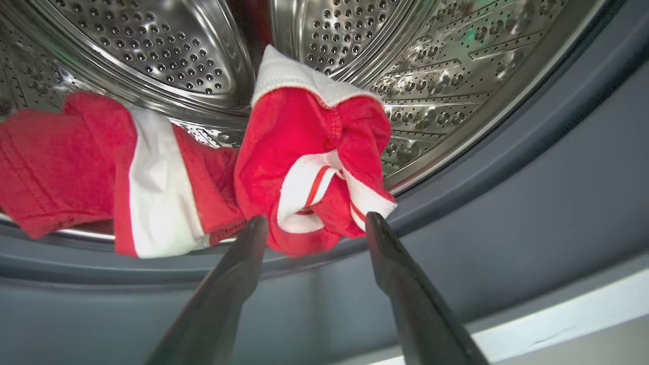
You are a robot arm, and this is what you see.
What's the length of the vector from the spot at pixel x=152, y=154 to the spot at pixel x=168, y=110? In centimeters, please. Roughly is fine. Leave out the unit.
29
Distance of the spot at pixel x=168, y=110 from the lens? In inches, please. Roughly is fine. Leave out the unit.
14
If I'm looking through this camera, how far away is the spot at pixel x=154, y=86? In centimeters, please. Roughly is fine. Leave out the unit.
34
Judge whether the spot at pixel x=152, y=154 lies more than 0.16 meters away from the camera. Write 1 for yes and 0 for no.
0
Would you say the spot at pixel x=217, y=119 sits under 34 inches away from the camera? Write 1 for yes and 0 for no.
1
